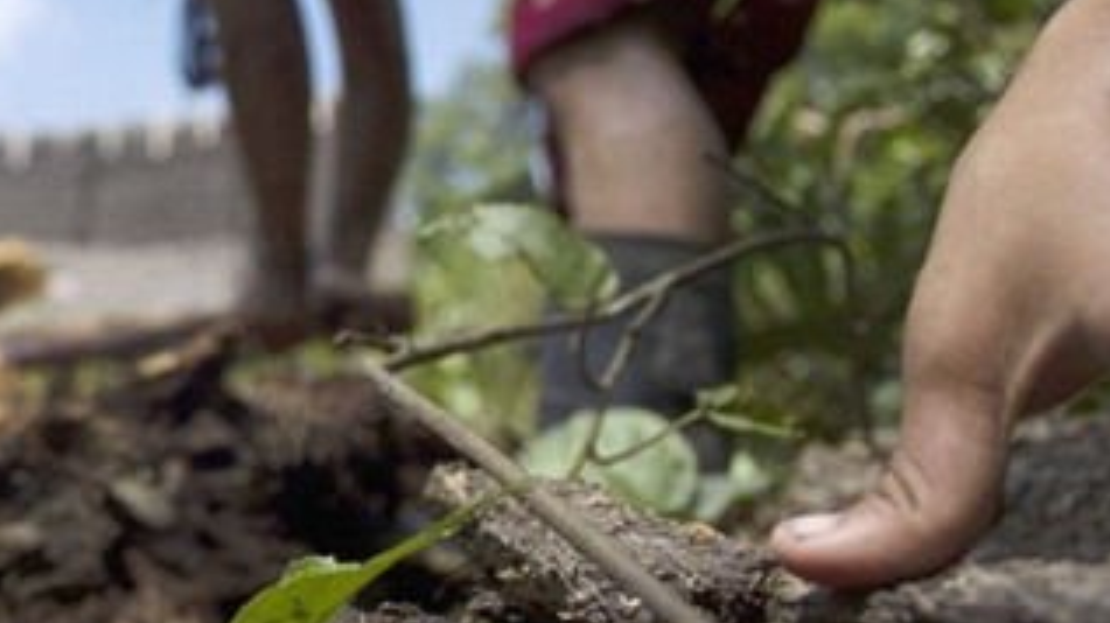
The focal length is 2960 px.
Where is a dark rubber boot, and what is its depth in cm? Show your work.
Position in the image: (656, 351)
Endpoints: (555, 425), (709, 246)
Size in the image = √((709 - 555)² + (425 - 246)²) = 236 px
True size ≈ 20.8 cm
Depth = focal length · true size / size in the image = 2960 · 20.8 / 236 = 260.9 cm
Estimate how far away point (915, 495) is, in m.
1.561
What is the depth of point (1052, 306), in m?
1.517
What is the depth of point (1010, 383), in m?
1.539
